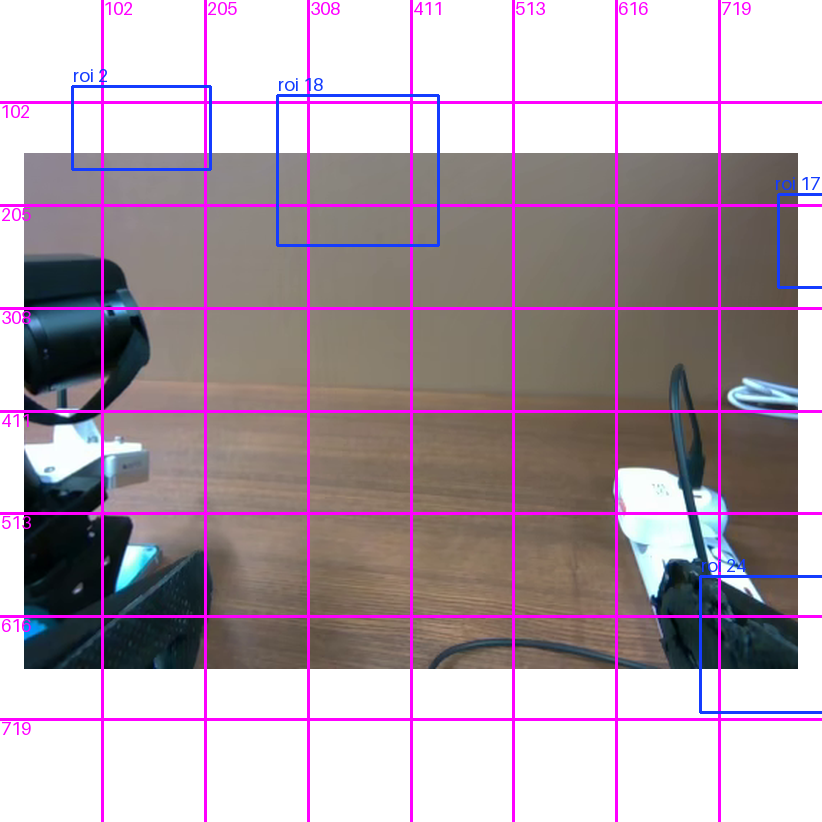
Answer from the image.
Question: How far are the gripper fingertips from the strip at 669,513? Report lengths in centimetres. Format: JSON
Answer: {"value_cm": 28.0}

